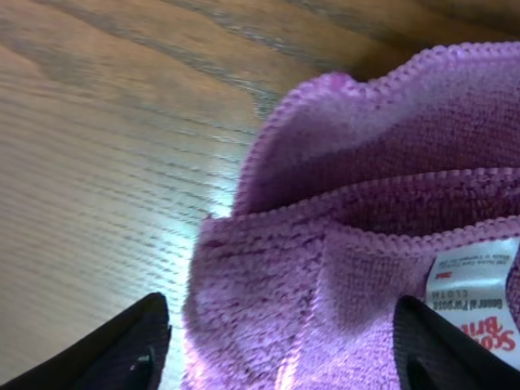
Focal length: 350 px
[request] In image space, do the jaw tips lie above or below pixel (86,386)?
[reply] above
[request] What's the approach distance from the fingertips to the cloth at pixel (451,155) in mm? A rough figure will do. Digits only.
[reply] 17
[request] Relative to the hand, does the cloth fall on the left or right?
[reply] right
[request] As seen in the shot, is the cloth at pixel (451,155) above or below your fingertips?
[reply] above
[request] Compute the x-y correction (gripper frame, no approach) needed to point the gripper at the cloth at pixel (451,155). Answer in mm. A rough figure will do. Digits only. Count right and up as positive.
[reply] 46, 42
